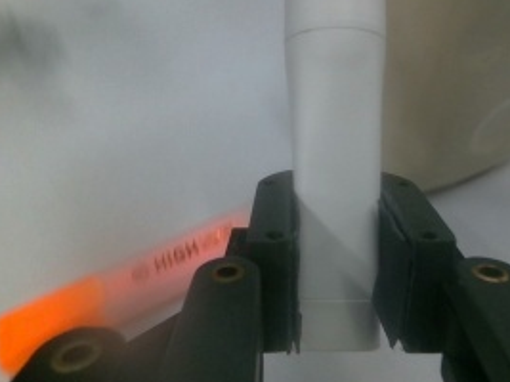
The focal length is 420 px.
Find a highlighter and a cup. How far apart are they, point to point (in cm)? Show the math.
Highlighter: pixel (121, 287), depth ≈ 16.5 cm
Cup: pixel (491, 58), depth ≈ 13.5 cm
Difference in the image plane ≈ 15.7 cm
Depth difference = 16.5 - 13.5 = 3.0 cm
Total distance = √(difference in the image plane² + depth difference²) = √(15.7² + 3.0²) = 16.0 cm
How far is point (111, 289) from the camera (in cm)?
16.4
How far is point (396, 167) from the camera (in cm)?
18.5
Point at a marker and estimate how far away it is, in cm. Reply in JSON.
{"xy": [335, 125], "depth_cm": 9.1}
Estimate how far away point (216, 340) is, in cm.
5.5
